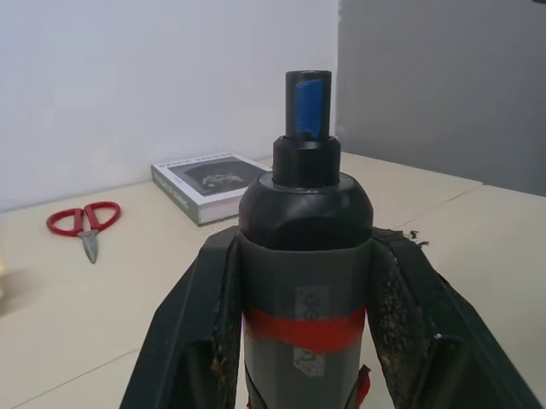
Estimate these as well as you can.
Input: Can you tell me which is farther away, the spot at pixel x=363, y=25 or the spot at pixel x=310, y=355?
Output: the spot at pixel x=363, y=25
Input: Please tell me the depth of the spot at pixel x=344, y=212 as seen from the camera. Answer in cm.
Output: 7.4 centimeters
Input: what is distance between the spot at pixel x=363, y=25 and the spot at pixel x=344, y=212
Answer in cm.
Output: 75.8 centimeters
Input: i need the depth for the spot at pixel x=62, y=222
Answer in cm.
Output: 44.2 centimeters
Input: Say how far the spot at pixel x=310, y=355 is from the spot at pixel x=2, y=211. Answer in cm.
Output: 57.1 centimeters
Input: What's the range from the camera to the spot at pixel x=144, y=135 in cm?
Output: 57.0 centimeters
Input: Say how far the spot at pixel x=144, y=135 is from the spot at pixel x=300, y=170. Answer in cm.
Output: 55.4 centimeters
Input: Pick the farther one: the spot at pixel x=2, y=211 or the spot at pixel x=300, y=170.
Output: the spot at pixel x=2, y=211
